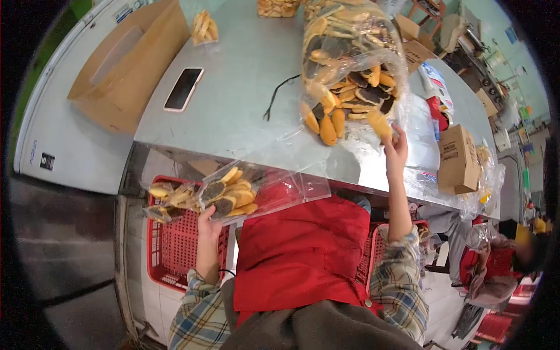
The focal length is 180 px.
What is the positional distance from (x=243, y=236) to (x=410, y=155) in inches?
23.26

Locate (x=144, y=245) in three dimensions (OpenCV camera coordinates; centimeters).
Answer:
(-93.8, 45.2, 86.9)

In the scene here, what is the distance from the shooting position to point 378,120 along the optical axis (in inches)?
14.74

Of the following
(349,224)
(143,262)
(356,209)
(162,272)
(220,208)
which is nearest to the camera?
(220,208)

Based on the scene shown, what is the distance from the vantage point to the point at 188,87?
1.465 ft

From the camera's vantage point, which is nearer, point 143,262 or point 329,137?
point 329,137

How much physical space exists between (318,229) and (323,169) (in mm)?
168

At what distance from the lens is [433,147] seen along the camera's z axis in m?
0.50

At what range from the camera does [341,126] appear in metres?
0.47

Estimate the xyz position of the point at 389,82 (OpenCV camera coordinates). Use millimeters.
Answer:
(315, -285, 410)

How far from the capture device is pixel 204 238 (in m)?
0.39

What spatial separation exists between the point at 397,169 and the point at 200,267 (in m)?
0.52

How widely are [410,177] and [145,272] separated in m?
1.63

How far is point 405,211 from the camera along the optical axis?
33.6 cm

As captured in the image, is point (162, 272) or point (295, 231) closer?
point (295, 231)

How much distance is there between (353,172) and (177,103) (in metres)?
0.55

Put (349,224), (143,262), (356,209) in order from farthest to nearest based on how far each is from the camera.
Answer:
(143,262), (356,209), (349,224)

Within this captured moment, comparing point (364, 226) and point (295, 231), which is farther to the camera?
point (364, 226)

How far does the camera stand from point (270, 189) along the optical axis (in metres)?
0.50

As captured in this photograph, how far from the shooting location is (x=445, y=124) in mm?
474

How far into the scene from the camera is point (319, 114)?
17.60 inches

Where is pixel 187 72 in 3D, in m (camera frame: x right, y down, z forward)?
(-0.319, -0.350, 0.458)

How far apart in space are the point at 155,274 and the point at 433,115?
5.067ft
